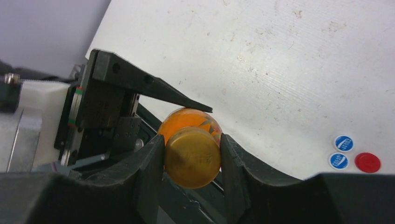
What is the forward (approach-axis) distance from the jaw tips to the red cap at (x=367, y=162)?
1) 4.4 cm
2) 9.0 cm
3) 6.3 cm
3
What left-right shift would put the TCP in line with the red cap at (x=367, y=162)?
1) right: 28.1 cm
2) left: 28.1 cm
1
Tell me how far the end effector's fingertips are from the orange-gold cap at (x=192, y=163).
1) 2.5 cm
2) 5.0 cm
1
